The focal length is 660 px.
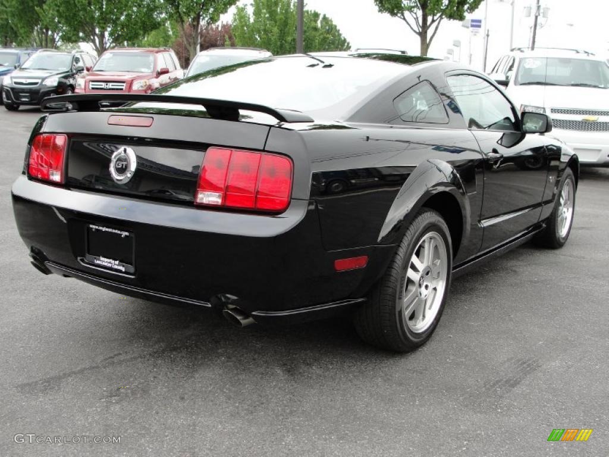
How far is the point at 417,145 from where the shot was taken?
10.6 ft

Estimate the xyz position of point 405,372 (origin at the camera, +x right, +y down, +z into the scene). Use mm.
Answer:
(469, 671, 3092)

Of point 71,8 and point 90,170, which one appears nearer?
point 90,170

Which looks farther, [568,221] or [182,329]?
[568,221]

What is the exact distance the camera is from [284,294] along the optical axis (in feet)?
8.64

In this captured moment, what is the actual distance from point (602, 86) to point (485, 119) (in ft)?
23.5

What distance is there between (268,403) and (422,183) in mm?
1237

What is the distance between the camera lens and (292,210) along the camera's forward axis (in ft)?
8.44

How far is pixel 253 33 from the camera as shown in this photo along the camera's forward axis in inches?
1582

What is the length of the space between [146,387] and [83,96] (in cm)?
135

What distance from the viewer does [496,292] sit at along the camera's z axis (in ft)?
14.3

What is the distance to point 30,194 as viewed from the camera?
10.2ft

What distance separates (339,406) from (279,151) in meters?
1.08

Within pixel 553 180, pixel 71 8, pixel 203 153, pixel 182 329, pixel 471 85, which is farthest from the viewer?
pixel 71 8

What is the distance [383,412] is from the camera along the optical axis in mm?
2709

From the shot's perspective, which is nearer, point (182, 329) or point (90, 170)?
point (90, 170)

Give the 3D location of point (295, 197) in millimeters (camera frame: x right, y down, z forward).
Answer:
(-33, -119, 2576)

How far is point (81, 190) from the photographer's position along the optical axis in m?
2.96

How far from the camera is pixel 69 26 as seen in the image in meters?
30.7

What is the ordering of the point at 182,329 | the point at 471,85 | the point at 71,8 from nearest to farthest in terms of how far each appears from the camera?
the point at 182,329
the point at 471,85
the point at 71,8

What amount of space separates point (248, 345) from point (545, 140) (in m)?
2.90

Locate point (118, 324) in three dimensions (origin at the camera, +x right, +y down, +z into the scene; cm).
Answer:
(-100, 52, 358)

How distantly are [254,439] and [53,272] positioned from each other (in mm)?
1353
